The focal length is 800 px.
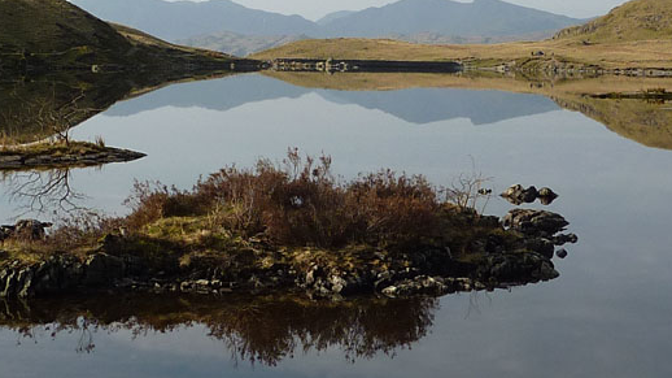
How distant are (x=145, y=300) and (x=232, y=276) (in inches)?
98.0

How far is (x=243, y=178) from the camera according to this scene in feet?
86.5

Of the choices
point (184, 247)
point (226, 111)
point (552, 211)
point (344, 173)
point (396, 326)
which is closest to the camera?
point (396, 326)

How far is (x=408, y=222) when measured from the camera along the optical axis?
2395cm

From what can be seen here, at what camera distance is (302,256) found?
22582mm

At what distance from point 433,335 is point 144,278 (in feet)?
27.4

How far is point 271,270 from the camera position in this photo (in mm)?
22244

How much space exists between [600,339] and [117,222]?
14705 mm

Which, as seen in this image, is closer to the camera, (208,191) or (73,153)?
(208,191)

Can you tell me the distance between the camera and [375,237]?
23.6 meters

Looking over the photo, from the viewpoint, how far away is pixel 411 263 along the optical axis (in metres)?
22.9

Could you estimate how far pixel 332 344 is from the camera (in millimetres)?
17834

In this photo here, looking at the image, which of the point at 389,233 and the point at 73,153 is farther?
the point at 73,153

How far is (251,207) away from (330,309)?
209 inches

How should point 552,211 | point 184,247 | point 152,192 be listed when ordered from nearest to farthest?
point 184,247
point 152,192
point 552,211

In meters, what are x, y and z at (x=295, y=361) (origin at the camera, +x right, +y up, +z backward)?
(-0.86, -3.64, -16.94)

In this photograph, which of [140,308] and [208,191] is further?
[208,191]

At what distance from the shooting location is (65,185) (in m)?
35.7

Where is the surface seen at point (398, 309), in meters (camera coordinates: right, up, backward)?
(1.59, -3.04, -20.18)

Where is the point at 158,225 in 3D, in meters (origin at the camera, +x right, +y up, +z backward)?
(-5.39, -1.10, -24.37)

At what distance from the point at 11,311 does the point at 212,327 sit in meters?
5.36

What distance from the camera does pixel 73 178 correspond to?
124 ft

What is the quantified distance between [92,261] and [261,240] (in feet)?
15.5
